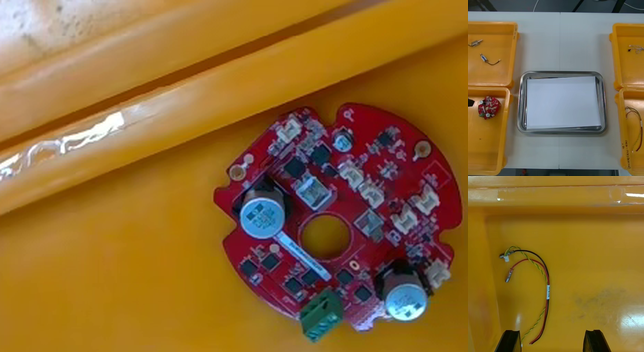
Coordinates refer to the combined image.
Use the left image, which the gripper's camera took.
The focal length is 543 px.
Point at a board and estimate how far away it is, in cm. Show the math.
Location: (343, 217)
Endpoints: (224, 242), (458, 193)
Span in pixels = √((458 - 224)² + (242 - 193)²) = 239 px
Physical span ≈ 9.2 cm
Distance = focal length × physical span / span in pixels = 543 × 9.2 / 239 = 20.9 cm
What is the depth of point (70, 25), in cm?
19.1
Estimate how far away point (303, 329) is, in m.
0.207
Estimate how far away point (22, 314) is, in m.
0.207
